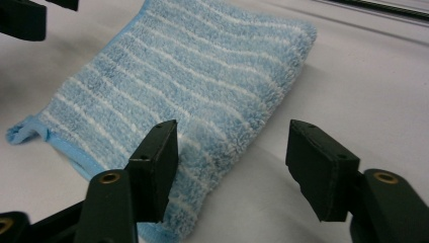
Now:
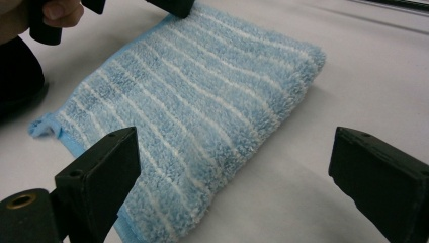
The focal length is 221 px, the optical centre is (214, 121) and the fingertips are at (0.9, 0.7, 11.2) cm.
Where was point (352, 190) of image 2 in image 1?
[299, 176]
